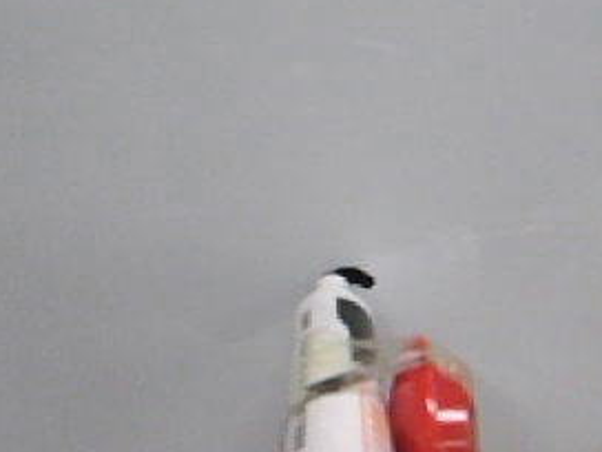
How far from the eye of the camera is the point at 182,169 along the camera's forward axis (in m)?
0.222

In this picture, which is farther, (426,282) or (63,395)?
(63,395)

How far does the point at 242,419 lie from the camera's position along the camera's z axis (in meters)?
0.229

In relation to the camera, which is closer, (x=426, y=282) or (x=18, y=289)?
(x=426, y=282)

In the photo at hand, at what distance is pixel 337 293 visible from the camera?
0.609 feet

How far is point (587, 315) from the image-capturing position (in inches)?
6.98

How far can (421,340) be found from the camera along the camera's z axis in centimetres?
19.7

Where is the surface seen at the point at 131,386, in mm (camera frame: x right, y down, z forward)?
(-38, 36, 246)

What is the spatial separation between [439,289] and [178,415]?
0.077 meters

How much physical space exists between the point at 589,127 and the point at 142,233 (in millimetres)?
103

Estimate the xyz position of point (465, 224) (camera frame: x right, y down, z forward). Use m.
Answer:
(0.029, 0.000, 0.187)

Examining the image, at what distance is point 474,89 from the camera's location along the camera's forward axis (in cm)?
18.0

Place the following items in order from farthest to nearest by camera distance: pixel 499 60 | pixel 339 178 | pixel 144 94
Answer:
pixel 144 94
pixel 339 178
pixel 499 60

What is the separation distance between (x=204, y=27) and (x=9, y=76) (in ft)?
0.189

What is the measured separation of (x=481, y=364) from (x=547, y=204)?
3.3 centimetres

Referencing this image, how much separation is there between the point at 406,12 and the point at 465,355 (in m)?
0.061

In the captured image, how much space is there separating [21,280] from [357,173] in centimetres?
10.1

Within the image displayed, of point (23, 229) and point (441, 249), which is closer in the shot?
point (441, 249)

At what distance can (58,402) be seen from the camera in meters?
0.263

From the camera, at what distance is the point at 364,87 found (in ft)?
0.632

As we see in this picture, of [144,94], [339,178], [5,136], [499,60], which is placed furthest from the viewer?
[5,136]

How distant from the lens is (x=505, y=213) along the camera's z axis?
0.182m

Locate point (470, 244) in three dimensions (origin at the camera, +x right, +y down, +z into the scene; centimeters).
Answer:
(2.9, 0.3, 18.7)
